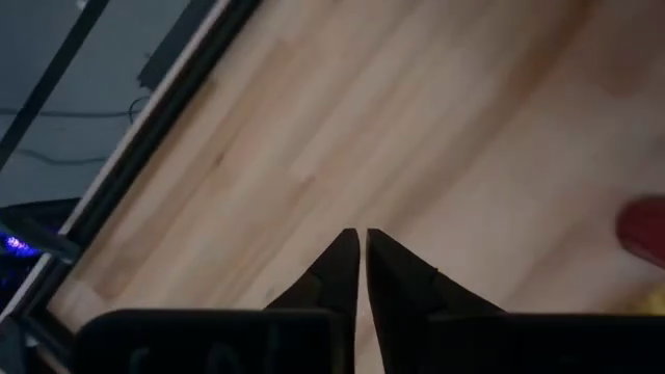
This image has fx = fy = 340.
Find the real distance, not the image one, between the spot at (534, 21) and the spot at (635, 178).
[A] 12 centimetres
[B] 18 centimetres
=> B
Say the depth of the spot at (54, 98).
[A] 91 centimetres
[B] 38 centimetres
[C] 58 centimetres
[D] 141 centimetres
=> D
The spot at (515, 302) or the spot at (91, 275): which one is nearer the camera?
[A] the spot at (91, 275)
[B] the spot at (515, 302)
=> B
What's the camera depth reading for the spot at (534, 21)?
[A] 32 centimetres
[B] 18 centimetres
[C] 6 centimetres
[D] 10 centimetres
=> A
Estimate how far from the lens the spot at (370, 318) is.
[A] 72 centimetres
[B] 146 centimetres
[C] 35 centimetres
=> C
